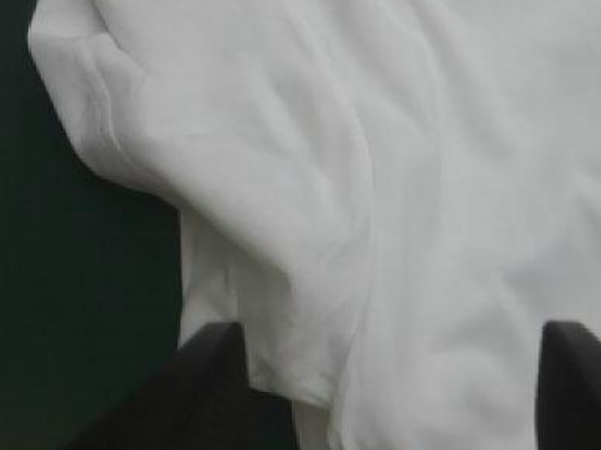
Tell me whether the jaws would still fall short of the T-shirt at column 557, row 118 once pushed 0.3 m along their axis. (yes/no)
no
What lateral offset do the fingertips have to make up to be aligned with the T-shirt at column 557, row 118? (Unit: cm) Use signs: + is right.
6.1
